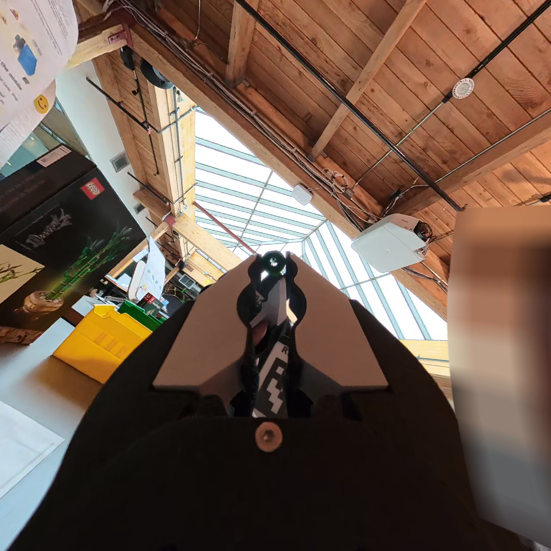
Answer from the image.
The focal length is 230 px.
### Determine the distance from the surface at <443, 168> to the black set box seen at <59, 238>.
Approximately 2.97 m.

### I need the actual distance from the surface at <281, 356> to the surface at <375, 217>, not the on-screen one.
Approximately 2.60 m.

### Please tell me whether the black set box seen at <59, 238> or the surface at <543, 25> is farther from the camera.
The surface at <543, 25>.

